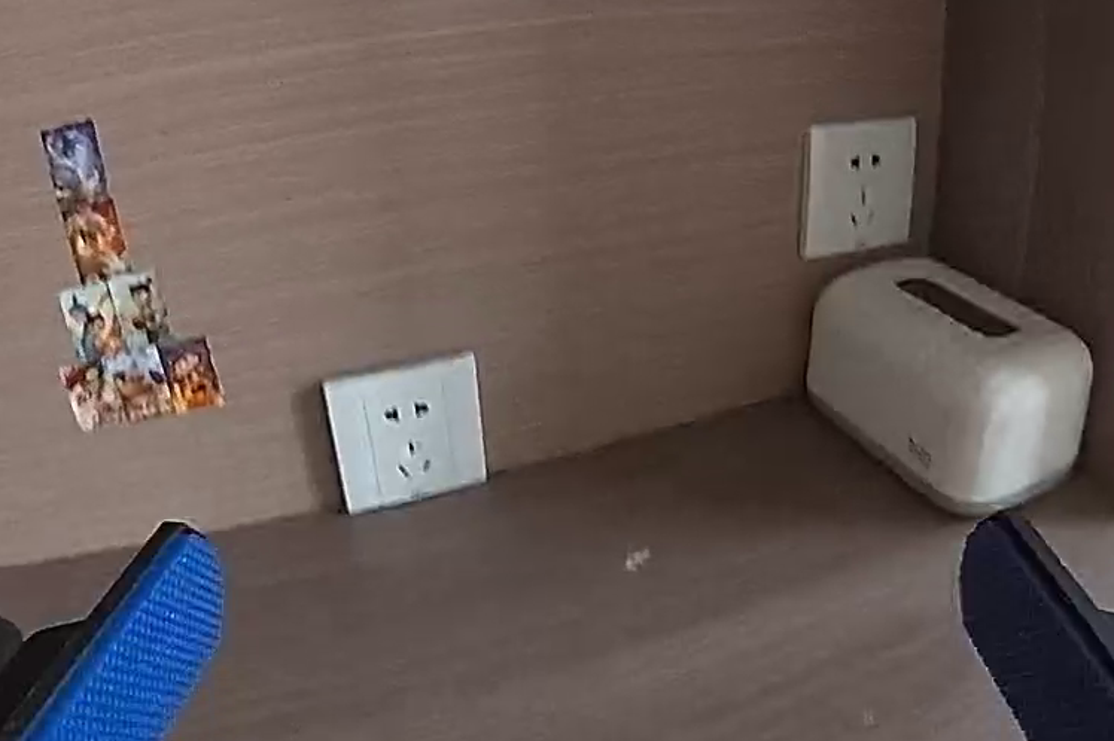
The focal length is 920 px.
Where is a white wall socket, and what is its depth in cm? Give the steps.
Pixel: (407, 427)
Edge pixels: (334, 447), (480, 418)
Apparent size = √((480 - 334)² + (447 - 418)²) = 149 px
Physical size ≈ 8.4 cm
Depth = focal length × physical size / apparent size = 920 × 8.4 / 149 = 51.9 cm
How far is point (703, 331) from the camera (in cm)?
56.1
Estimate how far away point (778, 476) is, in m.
0.524
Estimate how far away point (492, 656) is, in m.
0.399
